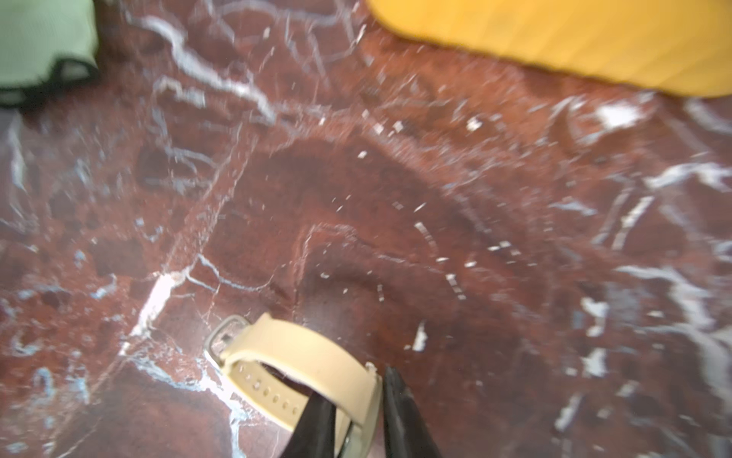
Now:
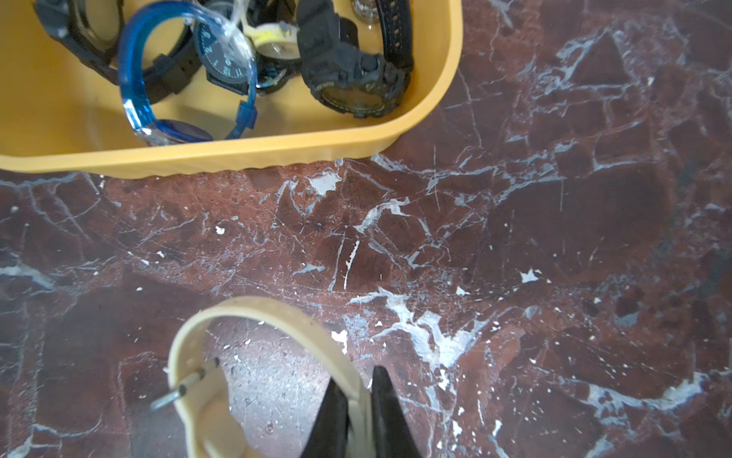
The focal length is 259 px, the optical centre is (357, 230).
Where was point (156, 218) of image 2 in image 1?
[406, 88]
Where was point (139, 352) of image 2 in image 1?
[338, 223]
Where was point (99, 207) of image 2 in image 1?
[349, 57]
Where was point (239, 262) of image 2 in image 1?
[486, 167]
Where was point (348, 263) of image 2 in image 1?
[628, 220]
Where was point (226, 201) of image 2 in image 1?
[490, 96]
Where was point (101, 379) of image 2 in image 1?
[287, 236]
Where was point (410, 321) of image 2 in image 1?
[706, 331]
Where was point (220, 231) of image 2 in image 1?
[473, 126]
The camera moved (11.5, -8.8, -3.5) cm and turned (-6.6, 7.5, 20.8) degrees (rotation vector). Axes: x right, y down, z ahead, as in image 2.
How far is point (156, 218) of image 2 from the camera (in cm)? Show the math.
In image 1: (406, 88)
Lens distortion: small, but non-square pixels can throw off triangulation
Depth by eye ≈ 17.7 cm
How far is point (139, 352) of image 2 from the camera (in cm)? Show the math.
In image 1: (338, 223)
Lens distortion: small, but non-square pixels can throw off triangulation
Depth by eye ≈ 17.3 cm
